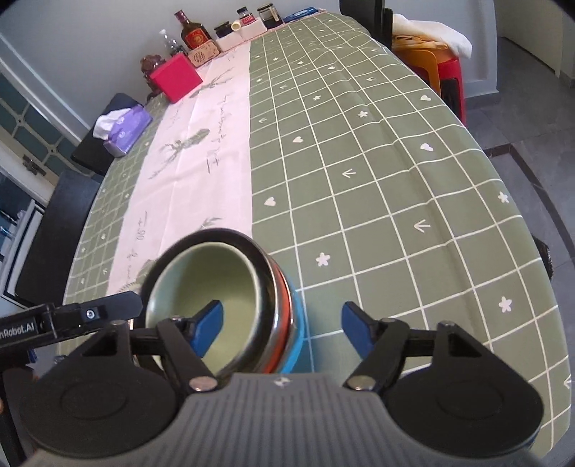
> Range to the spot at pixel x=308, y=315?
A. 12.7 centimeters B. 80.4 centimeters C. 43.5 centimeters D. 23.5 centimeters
D
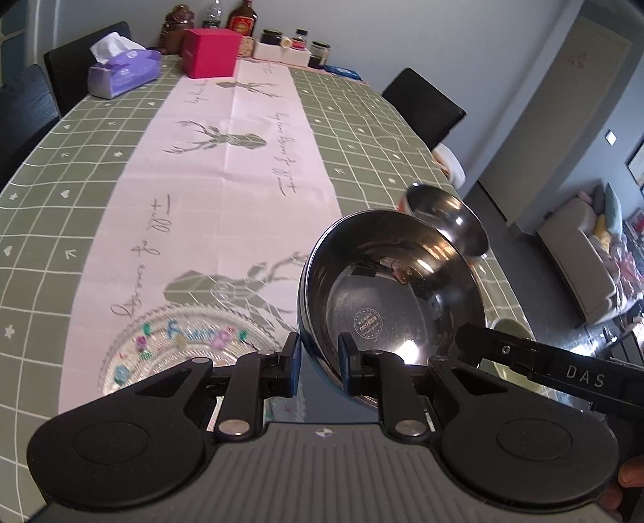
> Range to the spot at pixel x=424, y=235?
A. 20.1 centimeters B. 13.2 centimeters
A
